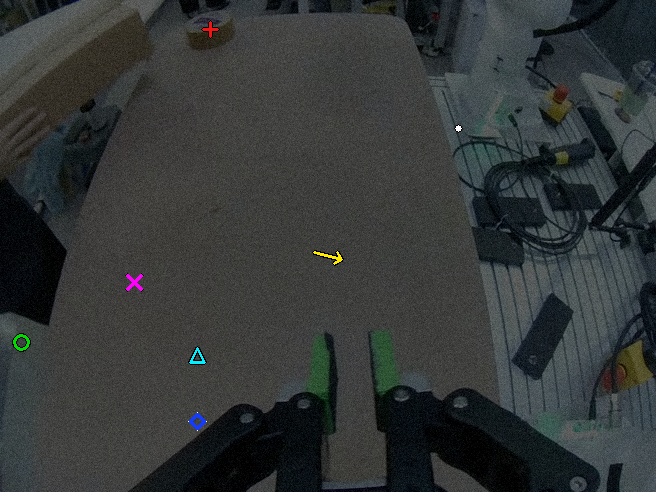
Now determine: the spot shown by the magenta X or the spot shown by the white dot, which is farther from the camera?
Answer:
spot shown by the white dot
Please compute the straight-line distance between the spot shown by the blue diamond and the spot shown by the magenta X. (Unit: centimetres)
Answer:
19.6
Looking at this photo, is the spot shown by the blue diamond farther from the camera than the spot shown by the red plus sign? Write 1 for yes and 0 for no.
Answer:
0
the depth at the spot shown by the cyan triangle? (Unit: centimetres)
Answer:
40.0
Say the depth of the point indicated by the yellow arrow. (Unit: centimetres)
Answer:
48.6
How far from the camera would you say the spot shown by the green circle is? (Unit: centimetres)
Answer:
110.9
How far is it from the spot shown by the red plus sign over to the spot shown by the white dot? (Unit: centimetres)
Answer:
59.1
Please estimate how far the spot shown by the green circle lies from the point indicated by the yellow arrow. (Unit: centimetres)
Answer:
141.5
